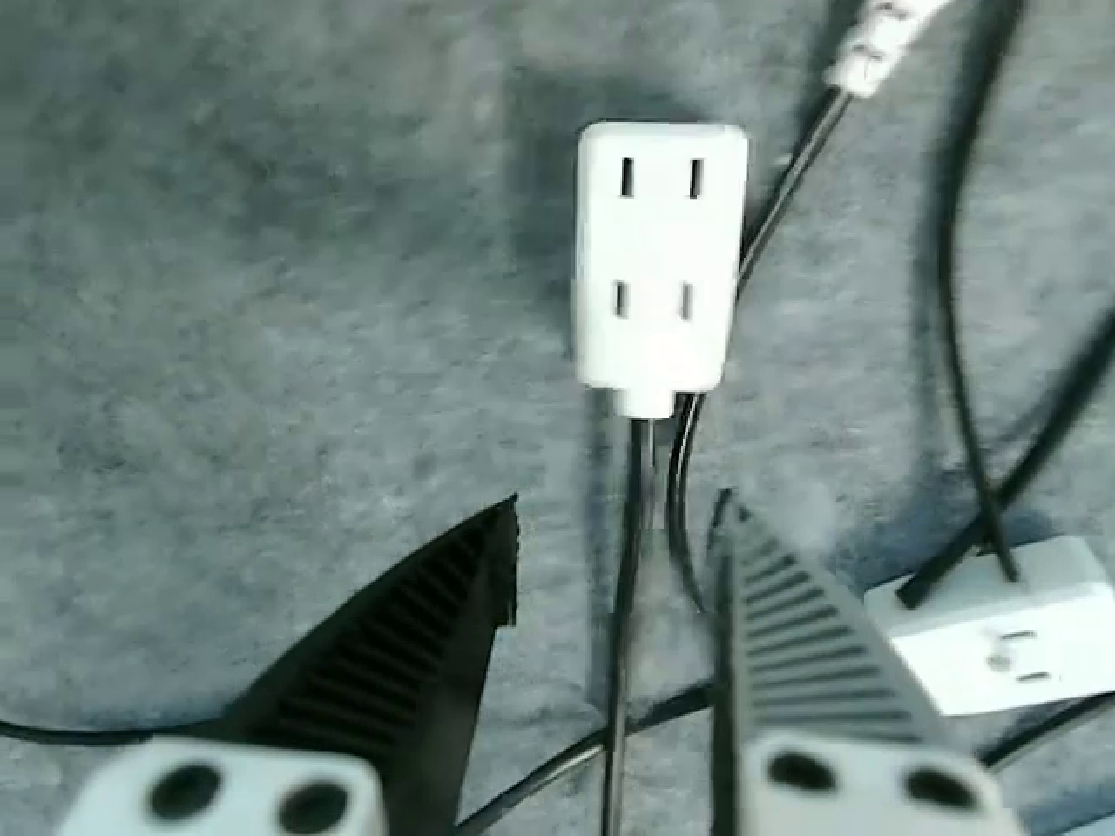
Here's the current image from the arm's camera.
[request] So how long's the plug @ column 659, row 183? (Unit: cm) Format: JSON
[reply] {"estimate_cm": 5.5}
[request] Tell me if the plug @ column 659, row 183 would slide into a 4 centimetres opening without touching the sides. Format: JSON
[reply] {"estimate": true}
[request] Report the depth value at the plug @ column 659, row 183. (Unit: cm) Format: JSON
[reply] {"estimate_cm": 14.2}
